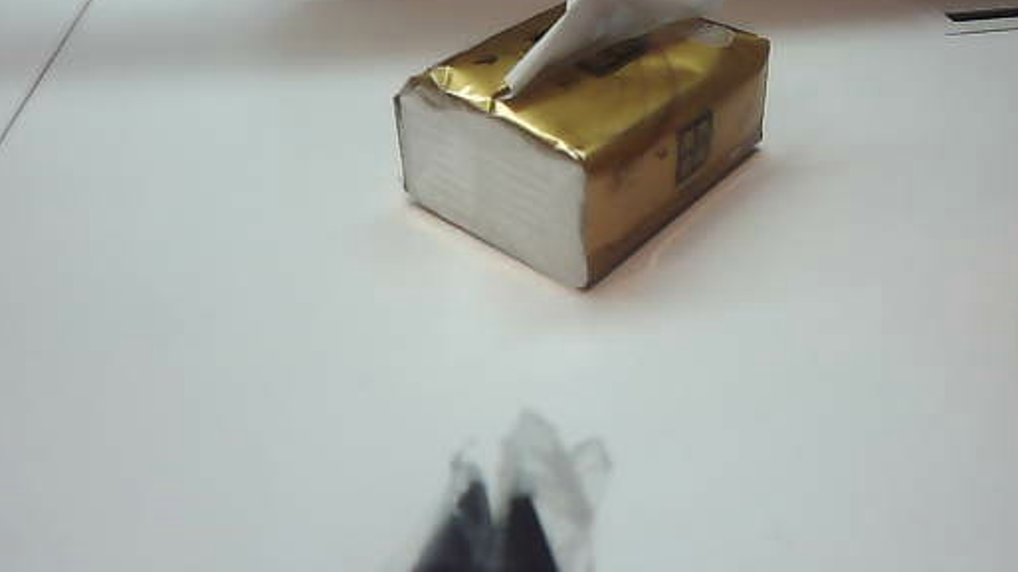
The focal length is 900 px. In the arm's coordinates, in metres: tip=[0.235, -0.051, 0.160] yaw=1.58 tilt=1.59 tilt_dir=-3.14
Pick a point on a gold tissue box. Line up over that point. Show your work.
Gold tissue box: pixel (587, 143)
Where the gripper would land: below the image
Gap right in the image ≈ 0.009 m
Gap up in the image ≈ 0.216 m
Image right, in the arm's axes = (cos(yaw), sin(yaw)) = (cos(1.58), sin(1.58)) = (-0.009, 1.000)
Image up, in the arm's axes = (-sin(yaw), cos(yaw)) = (-1.000, -0.009)
Move = gap right × image right + gap up × image up = 0.009 × (-0.009, 1.000) + 0.216 × (-1.000, -0.009) = (-0.216, 0.007) m
New position = tip + move = (0.235, -0.051) + (-0.216, 0.007) = (0.019, -0.044) m
Length of the move = √((-0.216)² + 0.007²) = 0.216 m
Lined up to begin with (within 0.02 m)? 0.216 ≥ 0.02, so no
